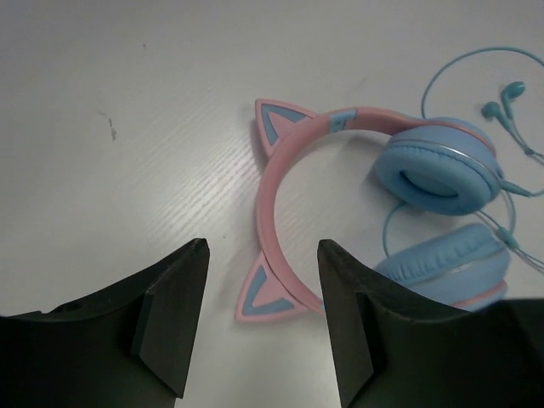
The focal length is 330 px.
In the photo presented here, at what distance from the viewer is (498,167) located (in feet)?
0.745

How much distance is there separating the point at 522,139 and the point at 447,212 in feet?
0.467

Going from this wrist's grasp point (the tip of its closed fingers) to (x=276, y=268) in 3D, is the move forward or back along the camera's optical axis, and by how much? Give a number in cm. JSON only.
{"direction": "forward", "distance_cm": 8.6}

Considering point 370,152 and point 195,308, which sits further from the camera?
point 370,152

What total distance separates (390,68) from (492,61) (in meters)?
0.118

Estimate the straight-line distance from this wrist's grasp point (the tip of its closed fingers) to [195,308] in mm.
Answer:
40

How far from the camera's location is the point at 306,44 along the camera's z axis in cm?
30.5

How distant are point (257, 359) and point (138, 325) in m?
0.191

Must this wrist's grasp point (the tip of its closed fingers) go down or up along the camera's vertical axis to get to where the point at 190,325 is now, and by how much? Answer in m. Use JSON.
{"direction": "down", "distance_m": 0.027}

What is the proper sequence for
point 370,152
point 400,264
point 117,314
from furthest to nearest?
1. point 370,152
2. point 400,264
3. point 117,314

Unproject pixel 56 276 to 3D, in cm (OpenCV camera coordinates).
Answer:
(-15.5, 4.8, 23.4)

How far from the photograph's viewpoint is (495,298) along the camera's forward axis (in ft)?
0.691

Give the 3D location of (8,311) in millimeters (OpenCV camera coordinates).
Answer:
(-182, 70, 225)

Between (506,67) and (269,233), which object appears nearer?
(269,233)

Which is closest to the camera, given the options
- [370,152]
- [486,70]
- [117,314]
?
[117,314]

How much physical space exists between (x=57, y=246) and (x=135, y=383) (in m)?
0.205

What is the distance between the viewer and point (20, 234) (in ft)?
0.772

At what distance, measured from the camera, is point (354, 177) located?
288mm

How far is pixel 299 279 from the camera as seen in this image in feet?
0.865

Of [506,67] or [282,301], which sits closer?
[282,301]

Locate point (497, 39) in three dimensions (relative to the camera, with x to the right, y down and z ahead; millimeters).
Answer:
(235, -178, 346)

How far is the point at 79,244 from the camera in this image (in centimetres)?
24.1

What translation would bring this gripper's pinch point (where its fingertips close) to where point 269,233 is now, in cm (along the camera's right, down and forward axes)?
(0.2, 0.2, 9.3)

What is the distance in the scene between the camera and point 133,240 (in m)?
0.248

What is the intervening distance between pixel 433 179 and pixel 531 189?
148mm

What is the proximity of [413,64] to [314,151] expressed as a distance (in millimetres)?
141

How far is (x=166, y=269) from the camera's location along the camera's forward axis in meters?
0.105
